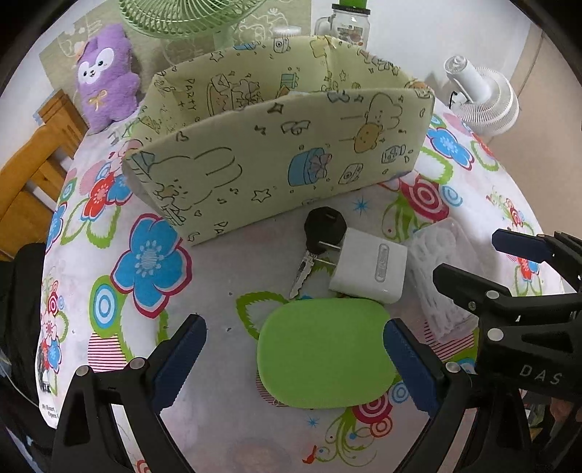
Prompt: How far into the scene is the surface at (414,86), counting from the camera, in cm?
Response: 11.0 cm

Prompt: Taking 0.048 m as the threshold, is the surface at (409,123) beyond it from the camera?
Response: yes

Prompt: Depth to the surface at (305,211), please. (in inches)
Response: 6.9 in

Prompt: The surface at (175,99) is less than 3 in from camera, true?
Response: no

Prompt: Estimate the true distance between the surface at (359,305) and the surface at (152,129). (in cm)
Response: 17.3 cm

